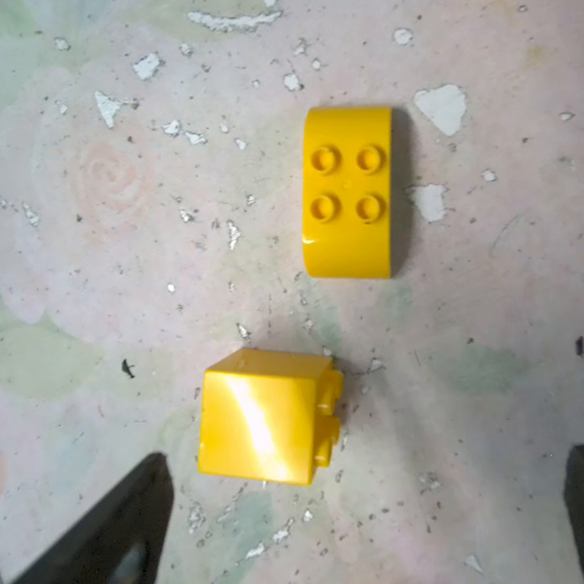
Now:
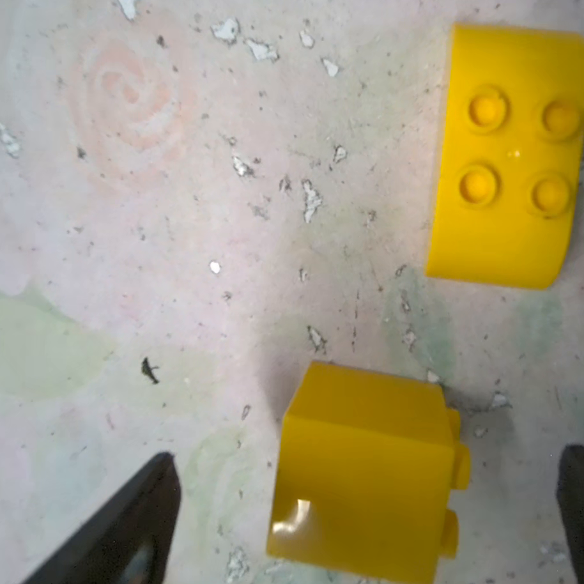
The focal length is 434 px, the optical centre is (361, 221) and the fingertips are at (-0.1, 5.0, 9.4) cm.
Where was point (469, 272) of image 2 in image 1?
[332, 269]
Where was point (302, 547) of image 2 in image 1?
[219, 462]
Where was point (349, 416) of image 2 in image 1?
[250, 369]
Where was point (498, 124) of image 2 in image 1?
[332, 167]
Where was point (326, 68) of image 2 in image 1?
[238, 144]
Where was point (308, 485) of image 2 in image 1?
[220, 417]
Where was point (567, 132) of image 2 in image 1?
[375, 167]
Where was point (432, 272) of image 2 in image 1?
[312, 273]
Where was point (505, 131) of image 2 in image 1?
[338, 171]
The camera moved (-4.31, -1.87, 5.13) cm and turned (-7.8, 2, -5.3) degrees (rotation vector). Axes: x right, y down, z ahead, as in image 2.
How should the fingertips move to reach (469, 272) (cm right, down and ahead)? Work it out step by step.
In image 1: (332, 269)
Lens distortion: small
Corrected for the turn = (332, 269) rotated by (7.8, -2, 5.3) degrees = (315, 206)
Shift in x = 315 − 469 = -154 px
Pixels from centre = 315 − 361 = -46 px
Depth = (focal length × move right − pixels from centre × move ahead) / shift = (434 × (-4.31) − (-46) × 5.13) / (-154) = (-1870.54 − (-235.98)) / (-154) = -1634.56 / (-154) = 10.6 cm
Right of the camera = (x − centre x) × depth / focal length = (469 − 361) × 10.6 / 434 = 2.6 cm
Down from the camera = (y − centre y) × depth / focal length = (272 − 221) × 10.6 / 434 = 1.2 cm
From the fingertips = (right, down, depth) − fingertips = (2.6, 1.2, 10.6) − (-0.1, 5.0, 9.4) = (2.7, -3.8, 1.2) cm
Would the fingertips close on that exact spot? no
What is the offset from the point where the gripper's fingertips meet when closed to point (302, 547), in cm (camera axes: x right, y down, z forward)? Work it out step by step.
In image 1: (219, 462)
Lens distortion: small
Corrected for the turn = (219, 462) rotated by (7.8, -2, 5.3) degrees = (193, 378)
Shift in y = 378 − 547 = -169 px
Pixels from centre = 378 − 221 = 157 px
Depth = (focal length × move down − pixels from centre × move ahead) / shift = (434 × (-1.87) − 157 × 5.13) / (-169) = (-811.58 − 805.41) / (-169) = -1616.99 / (-169) = 9.6 cm
Right of the camera ≈ -1.3 cm
Down from the camera ≈ 6.8 cm
From the fingertips = (right, down, depth) − fingertips = (-1.3, 6.8, 9.6) − (-0.1, 5.0, 9.4) = (-1.2, 1.8, 0.2) cm
Would the fingertips close on that exact spot? maybe
